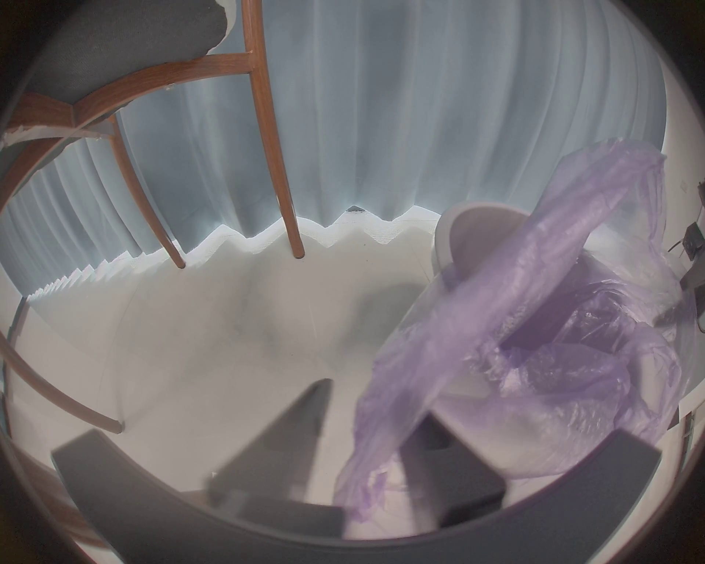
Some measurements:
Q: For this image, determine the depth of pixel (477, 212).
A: 16.0 centimeters.
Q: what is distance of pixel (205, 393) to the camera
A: 24.0 centimeters.
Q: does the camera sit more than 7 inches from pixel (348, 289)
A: Yes.
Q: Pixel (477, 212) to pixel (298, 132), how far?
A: 38.3 centimeters.
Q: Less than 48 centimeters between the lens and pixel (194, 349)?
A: Yes.
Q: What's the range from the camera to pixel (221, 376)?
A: 26.3 centimeters.
